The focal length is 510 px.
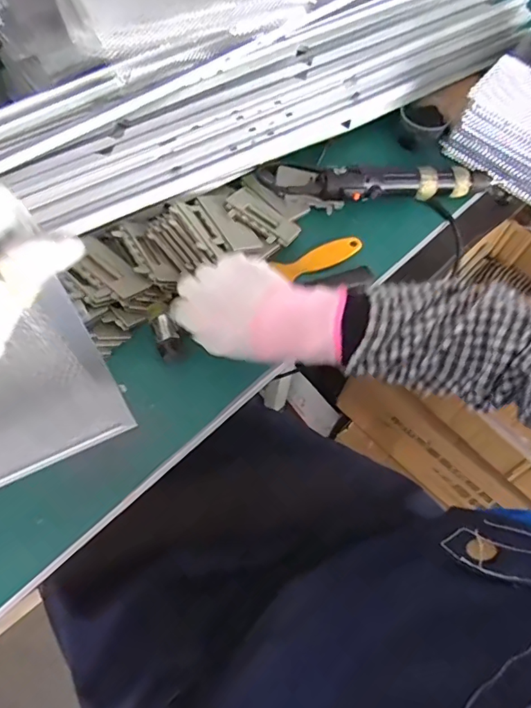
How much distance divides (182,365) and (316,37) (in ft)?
1.513

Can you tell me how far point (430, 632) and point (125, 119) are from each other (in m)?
0.564

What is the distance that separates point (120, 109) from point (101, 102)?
0.069 ft

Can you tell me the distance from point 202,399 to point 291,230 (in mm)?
220

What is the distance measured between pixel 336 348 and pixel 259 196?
0.277m

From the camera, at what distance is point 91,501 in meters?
0.481

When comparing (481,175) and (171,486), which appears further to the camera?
(481,175)

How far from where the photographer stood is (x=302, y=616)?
409mm

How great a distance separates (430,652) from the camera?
0.251 m

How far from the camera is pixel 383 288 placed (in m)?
0.418

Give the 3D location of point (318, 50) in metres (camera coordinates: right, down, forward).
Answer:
(0.067, -0.384, 0.634)

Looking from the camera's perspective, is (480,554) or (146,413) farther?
(146,413)

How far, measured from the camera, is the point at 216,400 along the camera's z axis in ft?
1.717

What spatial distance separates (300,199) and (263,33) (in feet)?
0.621

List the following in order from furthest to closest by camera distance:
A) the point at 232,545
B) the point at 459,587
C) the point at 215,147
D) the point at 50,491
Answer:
the point at 215,147 → the point at 232,545 → the point at 50,491 → the point at 459,587

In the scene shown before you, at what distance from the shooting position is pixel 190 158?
1.865 feet

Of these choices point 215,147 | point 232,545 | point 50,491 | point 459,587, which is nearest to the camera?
point 459,587

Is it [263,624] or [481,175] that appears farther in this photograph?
[481,175]

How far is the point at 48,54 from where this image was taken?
585mm

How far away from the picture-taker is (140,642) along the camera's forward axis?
1.635ft

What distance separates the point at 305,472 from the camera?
0.552 metres

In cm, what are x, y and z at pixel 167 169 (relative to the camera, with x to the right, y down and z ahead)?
(-10.7, -20.4, 56.2)

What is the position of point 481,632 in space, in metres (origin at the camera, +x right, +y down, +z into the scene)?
(0.101, 0.130, 0.240)
